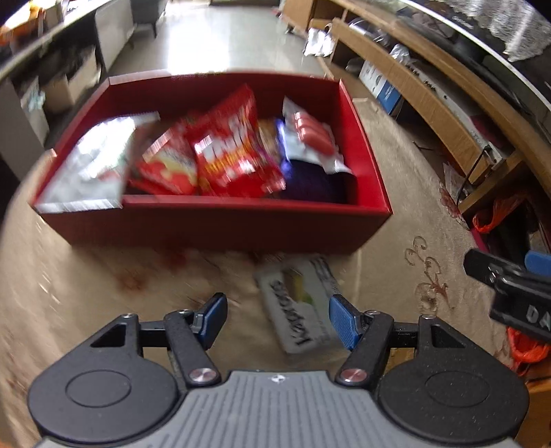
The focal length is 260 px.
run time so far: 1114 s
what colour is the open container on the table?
The open container is dark red.
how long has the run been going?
It has been going for 1114 s.
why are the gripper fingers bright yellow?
They're not, they're black.
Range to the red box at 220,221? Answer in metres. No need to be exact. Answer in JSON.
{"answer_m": 0.16}
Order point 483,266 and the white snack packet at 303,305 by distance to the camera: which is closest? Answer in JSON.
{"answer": "point 483,266"}
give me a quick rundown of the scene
A black gripper is over a table with a light patterned surface, where a small flat item with a dark square on it lies just ahead. Behind that is an open container holding several shiny packets. There's some clutter along the right side and in the background.
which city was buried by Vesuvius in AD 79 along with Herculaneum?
Pompeii was buried along with Herculaneum.
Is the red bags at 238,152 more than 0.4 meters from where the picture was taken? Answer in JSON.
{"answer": false}
